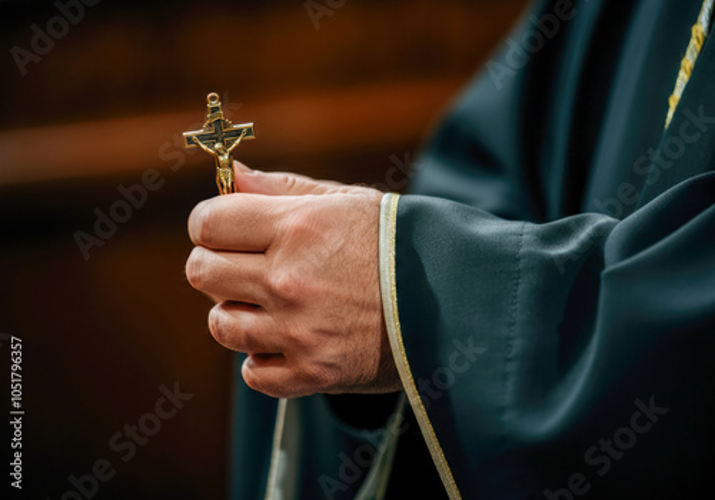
What's the additional depth of pixel (571, 22) compared with pixel (714, 150) (inches)?
5.6
what depth is the figure of jesus seen at (222, 162) at
Give it in inches.
18.4
Estimate the distance that separates pixel (571, 22) and the figure of jesus seen at (222, 162). Give it in inches.
9.6
Could you estimate how far pixel (615, 155) is from the camera (inches)?
20.9
depth of pixel (505, 187)
Give it in inches.
23.5
Distance between pixel (615, 155) and pixel (714, 150) please
Give it in inches.
2.7
